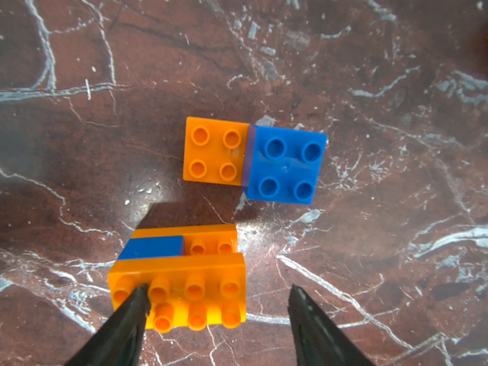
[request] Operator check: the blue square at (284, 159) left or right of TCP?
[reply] right
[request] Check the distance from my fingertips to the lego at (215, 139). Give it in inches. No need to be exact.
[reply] 3 in
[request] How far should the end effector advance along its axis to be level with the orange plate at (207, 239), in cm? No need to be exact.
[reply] 3 cm
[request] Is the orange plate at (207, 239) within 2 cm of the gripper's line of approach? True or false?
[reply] true
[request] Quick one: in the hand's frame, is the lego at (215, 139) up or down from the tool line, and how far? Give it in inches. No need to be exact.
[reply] up: 2 in
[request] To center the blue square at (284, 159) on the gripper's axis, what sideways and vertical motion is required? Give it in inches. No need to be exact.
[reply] right: 1 in and up: 2 in
